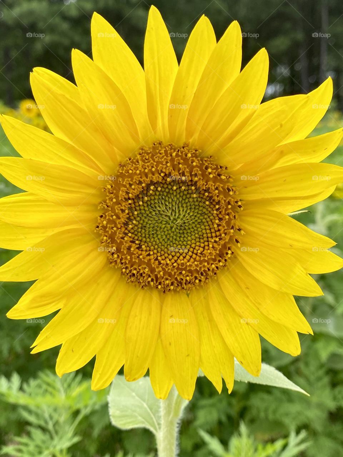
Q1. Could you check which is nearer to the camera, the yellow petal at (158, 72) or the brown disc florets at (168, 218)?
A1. The yellow petal.

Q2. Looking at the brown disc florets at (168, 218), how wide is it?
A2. ~2.8 inches.

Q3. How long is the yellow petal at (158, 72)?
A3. ~2.2 inches.

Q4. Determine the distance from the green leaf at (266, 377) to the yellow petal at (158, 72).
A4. ~5.5 inches.

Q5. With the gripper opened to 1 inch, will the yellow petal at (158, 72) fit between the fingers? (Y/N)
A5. Y.

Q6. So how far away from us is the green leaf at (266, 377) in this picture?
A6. ~9.7 inches.

